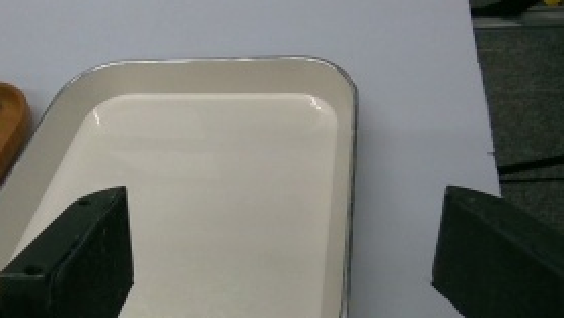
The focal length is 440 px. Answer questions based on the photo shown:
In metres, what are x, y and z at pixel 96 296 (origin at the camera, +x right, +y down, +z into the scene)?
(-0.033, 0.025, 0.075)

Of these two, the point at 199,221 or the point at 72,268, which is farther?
the point at 199,221

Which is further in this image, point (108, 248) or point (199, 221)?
point (199, 221)

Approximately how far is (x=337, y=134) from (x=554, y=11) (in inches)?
47.71

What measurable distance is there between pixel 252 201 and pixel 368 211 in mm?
47

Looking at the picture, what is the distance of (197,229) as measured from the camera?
0.18m

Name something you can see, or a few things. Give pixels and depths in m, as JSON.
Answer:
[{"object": "dish", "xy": [224, 165], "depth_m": 0.200}]

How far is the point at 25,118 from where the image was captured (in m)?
0.22

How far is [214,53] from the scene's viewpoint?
251 millimetres

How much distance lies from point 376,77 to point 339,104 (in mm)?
32

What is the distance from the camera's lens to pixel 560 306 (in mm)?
67

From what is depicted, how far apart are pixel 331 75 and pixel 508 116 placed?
916 mm

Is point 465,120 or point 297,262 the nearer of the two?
point 297,262

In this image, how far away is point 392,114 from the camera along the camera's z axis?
20.9 centimetres

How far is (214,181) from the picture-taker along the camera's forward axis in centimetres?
19.4

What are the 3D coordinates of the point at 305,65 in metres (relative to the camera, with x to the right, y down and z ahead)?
(0.010, -0.043, 0.211)

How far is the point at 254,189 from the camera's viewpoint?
18.9cm

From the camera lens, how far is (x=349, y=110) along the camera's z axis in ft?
0.63
